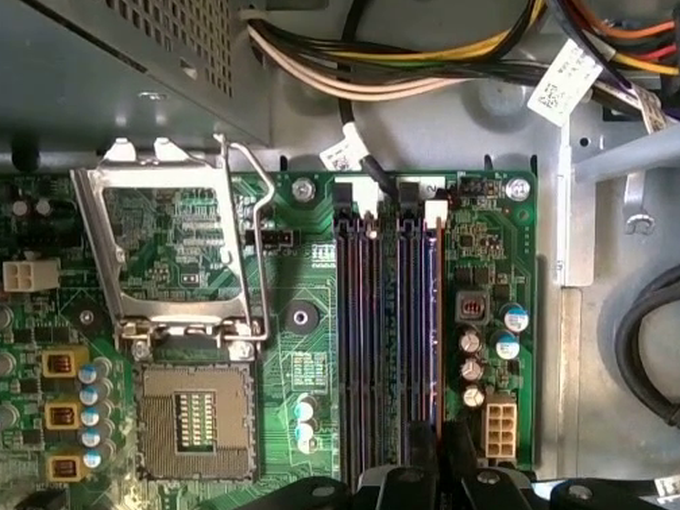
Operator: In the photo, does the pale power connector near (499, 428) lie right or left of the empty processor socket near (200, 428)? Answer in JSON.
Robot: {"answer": "right"}
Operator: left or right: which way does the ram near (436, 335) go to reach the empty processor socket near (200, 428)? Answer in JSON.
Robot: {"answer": "left"}
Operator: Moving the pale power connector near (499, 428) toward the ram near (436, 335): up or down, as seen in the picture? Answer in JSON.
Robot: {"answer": "up"}
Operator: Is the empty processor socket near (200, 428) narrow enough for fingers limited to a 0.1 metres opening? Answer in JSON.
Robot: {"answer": true}
